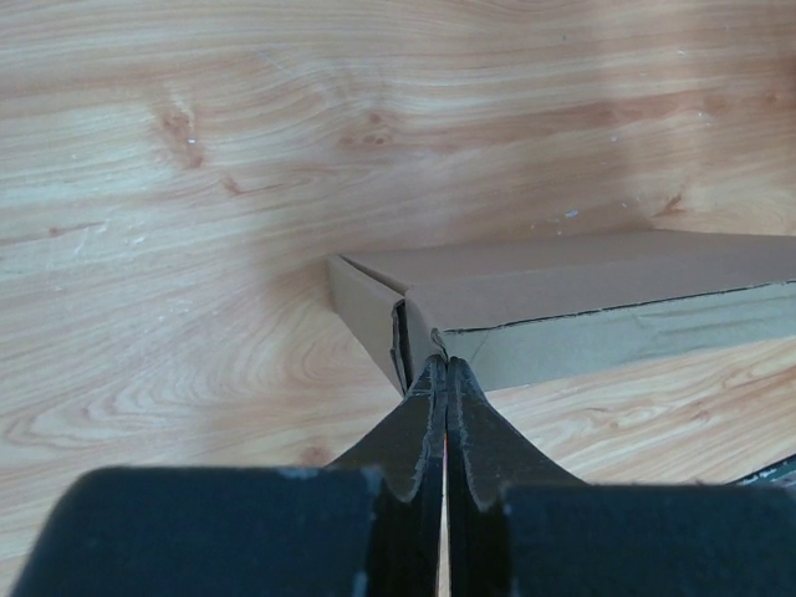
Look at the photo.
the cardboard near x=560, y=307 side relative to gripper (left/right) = Right.
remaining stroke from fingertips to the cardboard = 1.8 cm.
